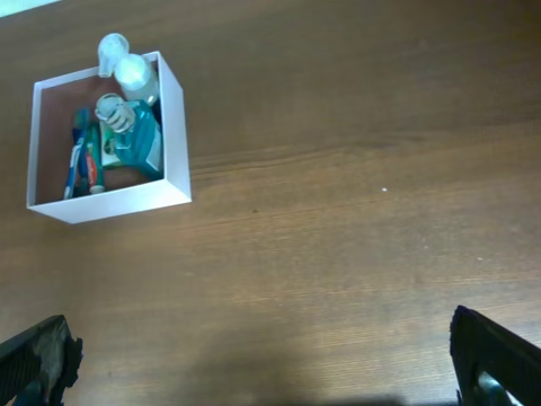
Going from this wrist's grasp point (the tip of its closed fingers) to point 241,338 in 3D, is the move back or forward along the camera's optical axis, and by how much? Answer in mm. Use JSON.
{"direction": "forward", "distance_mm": 359}

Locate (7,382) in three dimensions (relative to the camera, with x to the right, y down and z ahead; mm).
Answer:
(-47, 32, 62)

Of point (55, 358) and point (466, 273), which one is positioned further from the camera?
point (466, 273)

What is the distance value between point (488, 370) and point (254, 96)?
1.686 feet

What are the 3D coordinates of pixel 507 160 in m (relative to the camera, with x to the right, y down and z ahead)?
(0.295, -0.053, 0.473)

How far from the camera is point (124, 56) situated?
41.2 cm

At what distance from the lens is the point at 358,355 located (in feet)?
1.416

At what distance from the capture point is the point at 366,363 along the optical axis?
428mm

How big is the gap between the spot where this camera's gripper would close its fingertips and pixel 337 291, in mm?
378

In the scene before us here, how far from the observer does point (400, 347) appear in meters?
0.429

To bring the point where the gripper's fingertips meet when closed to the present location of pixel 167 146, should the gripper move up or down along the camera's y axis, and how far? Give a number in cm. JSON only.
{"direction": "up", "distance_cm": 10.5}

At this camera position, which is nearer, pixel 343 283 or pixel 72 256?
pixel 343 283

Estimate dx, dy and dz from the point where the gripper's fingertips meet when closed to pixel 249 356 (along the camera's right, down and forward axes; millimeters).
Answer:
(-19, 153, 351)

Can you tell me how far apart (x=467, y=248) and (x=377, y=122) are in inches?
7.75

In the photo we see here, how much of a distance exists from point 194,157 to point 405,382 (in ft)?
1.289

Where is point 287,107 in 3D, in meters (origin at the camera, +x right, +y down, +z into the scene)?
(0.025, -0.139, 0.536)

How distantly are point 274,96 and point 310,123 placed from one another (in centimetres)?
7.1

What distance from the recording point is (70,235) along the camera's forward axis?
0.525 m

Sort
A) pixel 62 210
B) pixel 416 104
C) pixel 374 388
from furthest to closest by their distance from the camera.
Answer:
1. pixel 416 104
2. pixel 62 210
3. pixel 374 388

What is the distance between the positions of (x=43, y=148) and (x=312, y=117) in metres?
0.382

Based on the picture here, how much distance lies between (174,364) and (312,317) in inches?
7.27

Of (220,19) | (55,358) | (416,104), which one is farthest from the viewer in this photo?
(220,19)

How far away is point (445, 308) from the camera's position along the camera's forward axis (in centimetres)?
43.5

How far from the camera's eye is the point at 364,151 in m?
0.502

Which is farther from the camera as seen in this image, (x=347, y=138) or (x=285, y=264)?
(x=347, y=138)

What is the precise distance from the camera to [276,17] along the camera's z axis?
58.7cm

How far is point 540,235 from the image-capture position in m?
0.445
